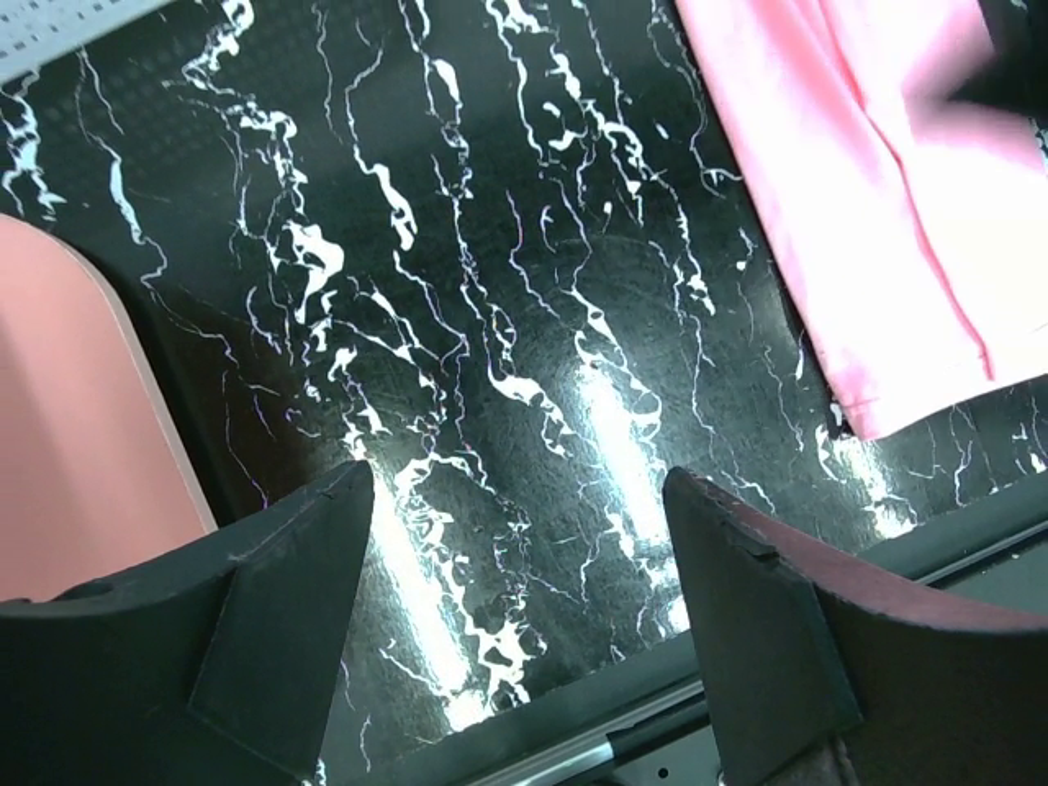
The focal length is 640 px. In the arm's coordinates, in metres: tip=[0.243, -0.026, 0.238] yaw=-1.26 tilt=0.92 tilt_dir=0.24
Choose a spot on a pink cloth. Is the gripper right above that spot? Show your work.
Pink cloth: at (904, 208)
Going straight down, the gripper lands at: (481, 452)
Error right in the image ≈ 0.260 m
Error up in the image ≈ 0.156 m
Image right, in the arm's axes = (cos(yaw), sin(yaw)) = (cos(-1.26), sin(-1.26)) = (0.306, -0.952)
Image up, in the arm's axes = (-sin(yaw), cos(yaw)) = (0.952, 0.306)
Move = error right * image right + error up * image up = 0.260 * (0.306, -0.952) + 0.156 * (0.952, 0.306) = (0.228, -0.200) m
Goal = tip + move = (0.243, -0.026) + (0.228, -0.200) = (0.471, -0.226) m
Distance to move = sqrt(0.228^2 + (-0.200)^2) = 0.303 m
Lined up (within 0.02 m)? 0.303 >= 0.02, so no
